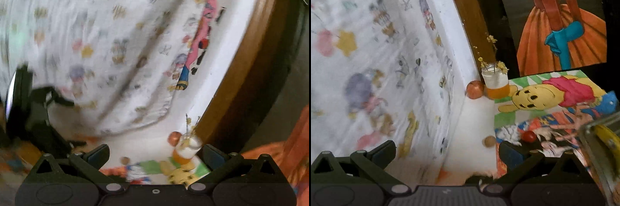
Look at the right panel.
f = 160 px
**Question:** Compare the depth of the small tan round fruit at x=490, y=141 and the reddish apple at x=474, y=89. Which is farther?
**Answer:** The reddish apple

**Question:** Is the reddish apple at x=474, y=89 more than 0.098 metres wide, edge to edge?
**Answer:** No

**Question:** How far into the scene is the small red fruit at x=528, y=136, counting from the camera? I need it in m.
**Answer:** 0.316 metres

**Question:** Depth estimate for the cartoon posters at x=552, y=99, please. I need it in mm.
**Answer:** 401 millimetres

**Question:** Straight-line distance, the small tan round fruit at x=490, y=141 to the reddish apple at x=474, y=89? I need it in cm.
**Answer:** 23.4 centimetres

